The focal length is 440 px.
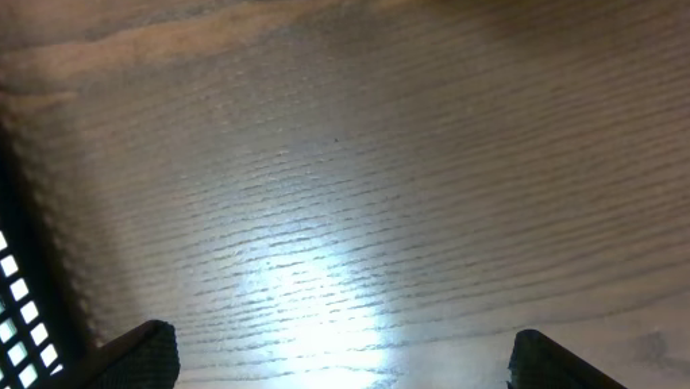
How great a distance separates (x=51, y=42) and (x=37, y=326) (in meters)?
0.132

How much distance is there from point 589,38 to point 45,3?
0.758 ft

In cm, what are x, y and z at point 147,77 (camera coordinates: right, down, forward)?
(-8.8, -5.2, 19.4)

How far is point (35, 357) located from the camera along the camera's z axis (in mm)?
201

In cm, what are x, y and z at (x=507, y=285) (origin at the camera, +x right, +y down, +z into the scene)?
(7.9, 4.5, 21.4)

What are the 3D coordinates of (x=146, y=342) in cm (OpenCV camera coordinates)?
(-3.8, 2.8, 8.3)

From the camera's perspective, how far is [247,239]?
21.4 centimetres

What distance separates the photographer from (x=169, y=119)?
199 millimetres

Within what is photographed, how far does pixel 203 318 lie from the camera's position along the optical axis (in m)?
0.228

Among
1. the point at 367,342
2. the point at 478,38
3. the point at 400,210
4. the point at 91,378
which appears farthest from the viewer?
the point at 367,342

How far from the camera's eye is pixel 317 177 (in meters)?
0.203

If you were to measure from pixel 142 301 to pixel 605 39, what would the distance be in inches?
9.80

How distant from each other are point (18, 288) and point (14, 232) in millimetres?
26

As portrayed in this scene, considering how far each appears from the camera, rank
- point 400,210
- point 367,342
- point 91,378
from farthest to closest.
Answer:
point 367,342
point 400,210
point 91,378

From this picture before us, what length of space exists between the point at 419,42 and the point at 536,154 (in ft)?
0.235

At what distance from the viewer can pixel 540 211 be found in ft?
0.663

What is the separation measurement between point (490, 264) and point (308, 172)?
9.8cm

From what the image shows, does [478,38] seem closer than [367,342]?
Yes

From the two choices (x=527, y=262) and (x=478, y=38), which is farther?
(x=527, y=262)

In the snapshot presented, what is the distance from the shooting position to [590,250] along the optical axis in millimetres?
206

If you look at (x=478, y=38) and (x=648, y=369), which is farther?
(x=648, y=369)

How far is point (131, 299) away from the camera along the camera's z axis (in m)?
0.227

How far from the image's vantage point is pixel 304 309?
0.732ft
